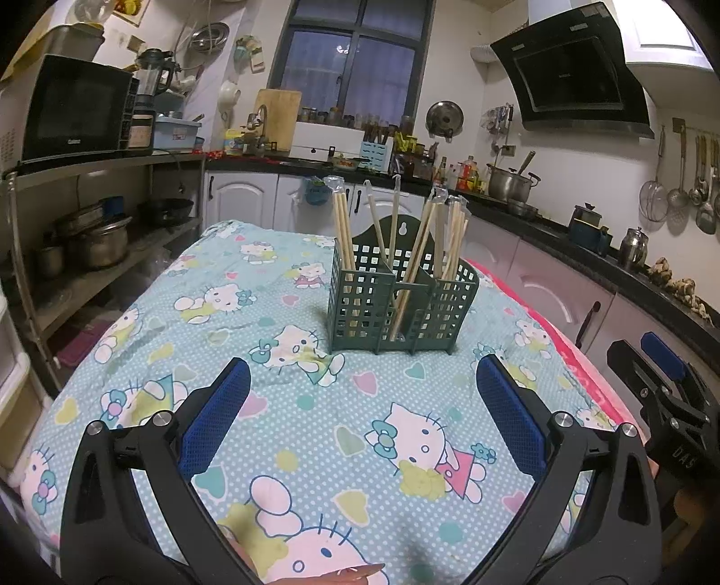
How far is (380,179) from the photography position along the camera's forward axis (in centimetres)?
142.5

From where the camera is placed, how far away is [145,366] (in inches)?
8.80

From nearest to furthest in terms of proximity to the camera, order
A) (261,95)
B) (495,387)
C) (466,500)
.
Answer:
(495,387) < (466,500) < (261,95)

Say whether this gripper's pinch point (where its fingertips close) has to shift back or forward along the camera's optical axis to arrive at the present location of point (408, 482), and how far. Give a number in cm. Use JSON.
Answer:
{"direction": "forward", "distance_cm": 5.1}

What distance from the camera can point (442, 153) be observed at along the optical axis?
1875 millimetres

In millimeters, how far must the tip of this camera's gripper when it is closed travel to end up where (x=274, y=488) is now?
133

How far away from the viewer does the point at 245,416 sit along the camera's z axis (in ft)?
0.701

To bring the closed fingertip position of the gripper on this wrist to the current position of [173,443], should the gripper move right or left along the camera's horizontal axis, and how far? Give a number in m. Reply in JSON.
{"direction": "left", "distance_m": 0.051}

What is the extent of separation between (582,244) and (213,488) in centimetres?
94.3

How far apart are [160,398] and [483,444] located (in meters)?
0.315

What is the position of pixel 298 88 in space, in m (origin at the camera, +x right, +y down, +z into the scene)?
(-0.468, -1.514, 1.692)

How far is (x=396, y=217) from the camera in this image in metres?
0.337

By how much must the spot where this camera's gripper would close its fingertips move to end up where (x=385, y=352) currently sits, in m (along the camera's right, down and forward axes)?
(0.033, 0.049, 0.216)

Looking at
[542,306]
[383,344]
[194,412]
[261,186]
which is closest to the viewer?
[194,412]

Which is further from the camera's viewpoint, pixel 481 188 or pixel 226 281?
pixel 481 188

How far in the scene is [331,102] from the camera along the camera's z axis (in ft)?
5.785

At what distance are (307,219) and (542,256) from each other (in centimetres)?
116.6

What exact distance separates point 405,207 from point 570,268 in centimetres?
106.8

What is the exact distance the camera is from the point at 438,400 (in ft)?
0.900

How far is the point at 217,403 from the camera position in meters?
0.079

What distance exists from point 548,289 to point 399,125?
5.742 feet

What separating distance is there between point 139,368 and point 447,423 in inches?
12.93

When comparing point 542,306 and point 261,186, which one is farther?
point 261,186

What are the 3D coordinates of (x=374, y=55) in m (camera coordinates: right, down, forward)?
(0.118, -1.827, 1.631)

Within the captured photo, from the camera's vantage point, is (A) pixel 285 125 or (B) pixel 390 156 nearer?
(A) pixel 285 125

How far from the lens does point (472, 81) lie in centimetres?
164.8

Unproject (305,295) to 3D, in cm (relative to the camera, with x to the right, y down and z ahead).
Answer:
(-8.8, 1.5, 44.2)
